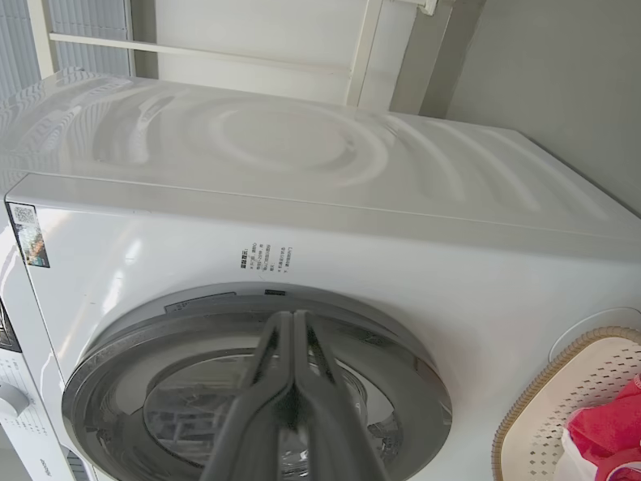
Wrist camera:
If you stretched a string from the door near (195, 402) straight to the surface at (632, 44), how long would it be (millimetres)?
About 803mm.
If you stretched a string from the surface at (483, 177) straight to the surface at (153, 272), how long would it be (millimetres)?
About 475mm.
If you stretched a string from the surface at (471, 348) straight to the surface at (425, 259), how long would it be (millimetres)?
About 151mm.
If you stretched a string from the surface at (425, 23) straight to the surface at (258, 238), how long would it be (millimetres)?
About 1082mm.
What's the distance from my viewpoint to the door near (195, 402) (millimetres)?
About 518mm from the camera.
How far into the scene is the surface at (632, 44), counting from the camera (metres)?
Roughly 0.628m from the viewpoint.
